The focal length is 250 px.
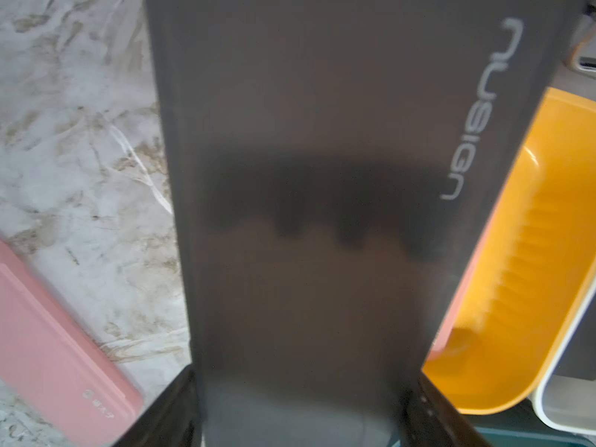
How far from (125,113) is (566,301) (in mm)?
391

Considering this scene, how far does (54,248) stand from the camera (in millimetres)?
223

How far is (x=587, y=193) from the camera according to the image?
0.668 feet

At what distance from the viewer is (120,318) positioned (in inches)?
9.55

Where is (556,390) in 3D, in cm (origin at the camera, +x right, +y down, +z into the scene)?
(30.1, 18.2, 28.1)

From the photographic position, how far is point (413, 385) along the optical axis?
0.076 m

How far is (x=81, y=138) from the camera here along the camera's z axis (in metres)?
0.207

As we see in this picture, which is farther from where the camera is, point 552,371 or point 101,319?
point 552,371

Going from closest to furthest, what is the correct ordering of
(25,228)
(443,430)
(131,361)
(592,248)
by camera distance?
(443,430) < (592,248) < (25,228) < (131,361)

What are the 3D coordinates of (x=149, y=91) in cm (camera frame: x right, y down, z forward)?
(-11.9, -9.8, 20.5)

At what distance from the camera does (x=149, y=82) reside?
0.667 ft

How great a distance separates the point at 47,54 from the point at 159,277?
182 millimetres

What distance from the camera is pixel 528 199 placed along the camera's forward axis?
24.3cm

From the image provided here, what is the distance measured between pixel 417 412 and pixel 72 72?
0.292 meters

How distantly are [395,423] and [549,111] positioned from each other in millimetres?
220

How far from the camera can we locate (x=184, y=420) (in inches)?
3.02

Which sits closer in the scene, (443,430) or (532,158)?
(443,430)
